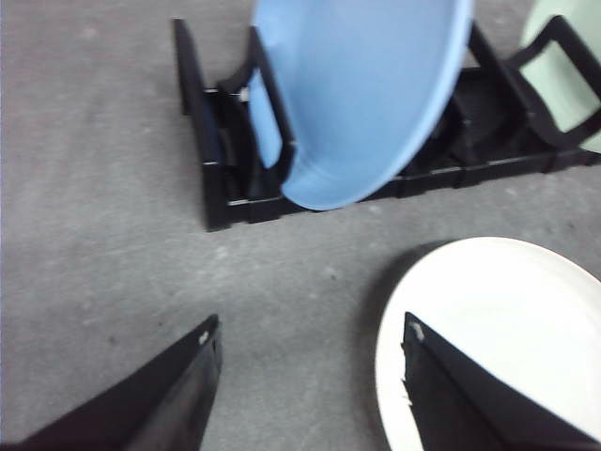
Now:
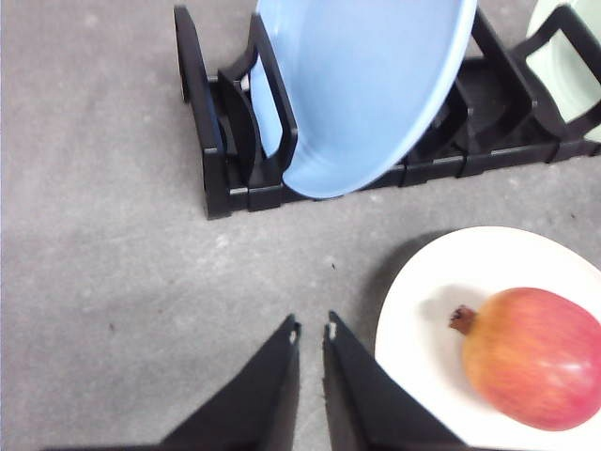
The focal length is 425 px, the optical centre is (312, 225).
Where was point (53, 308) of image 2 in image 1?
[53, 321]
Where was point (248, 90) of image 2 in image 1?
[247, 102]
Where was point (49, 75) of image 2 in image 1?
[49, 88]
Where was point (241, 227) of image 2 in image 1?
[241, 239]
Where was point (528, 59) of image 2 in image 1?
[523, 69]
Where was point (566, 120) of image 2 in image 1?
[563, 130]
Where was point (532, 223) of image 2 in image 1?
[531, 233]
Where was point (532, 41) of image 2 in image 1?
[527, 51]
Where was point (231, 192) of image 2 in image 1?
[231, 203]
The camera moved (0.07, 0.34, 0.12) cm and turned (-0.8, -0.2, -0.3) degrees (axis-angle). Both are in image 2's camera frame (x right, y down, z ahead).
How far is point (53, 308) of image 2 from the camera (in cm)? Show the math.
Same point in image 1: (53, 321)
Lens distortion: small
Corrected for the turn = (53, 321) rotated by (0.8, 0.2, 0.3) degrees = (55, 313)
Shift in y = 313 - 308 = 5 px, too small to triangulate
Estimated depth: about 25.9 cm
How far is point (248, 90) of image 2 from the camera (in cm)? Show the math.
Same point in image 1: (247, 102)
Lens distortion: small
Corrected for the turn = (247, 102) rotated by (0.8, 0.2, 0.3) degrees = (249, 95)
Shift in y = 95 - 90 = 5 px, too small to triangulate
Estimated depth: about 33.0 cm
